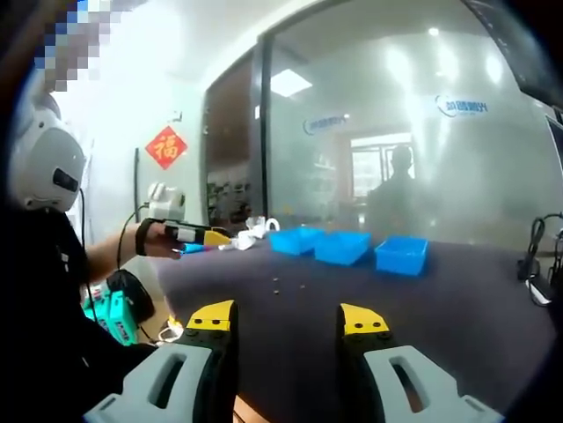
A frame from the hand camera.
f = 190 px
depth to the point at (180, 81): 135.9 centimeters
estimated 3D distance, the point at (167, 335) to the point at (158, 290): 102.7 centimeters
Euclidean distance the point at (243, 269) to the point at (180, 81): 215.1 centimeters
